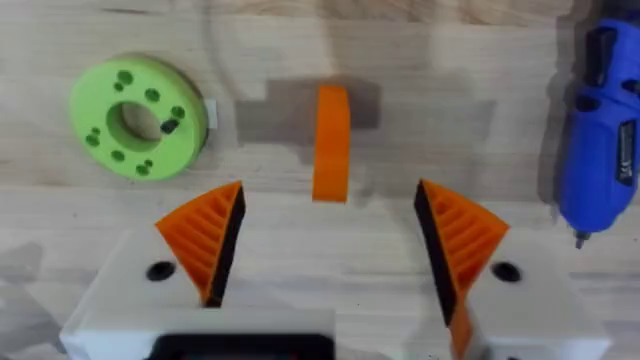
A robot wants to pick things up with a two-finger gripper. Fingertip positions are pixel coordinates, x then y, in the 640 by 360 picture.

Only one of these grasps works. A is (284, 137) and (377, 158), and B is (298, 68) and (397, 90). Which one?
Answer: A

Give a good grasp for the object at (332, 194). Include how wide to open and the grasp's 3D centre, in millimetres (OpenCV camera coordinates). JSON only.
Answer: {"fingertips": [[297, 143], [366, 148]], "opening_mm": 41, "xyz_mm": [4, -17, 219]}

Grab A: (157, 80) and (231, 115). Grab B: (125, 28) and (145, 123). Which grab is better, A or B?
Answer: B

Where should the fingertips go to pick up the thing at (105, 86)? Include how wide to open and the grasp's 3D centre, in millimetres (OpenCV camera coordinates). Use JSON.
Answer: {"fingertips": [[81, 54], [142, 114]], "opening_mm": 53, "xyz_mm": [-148, -62, 256]}

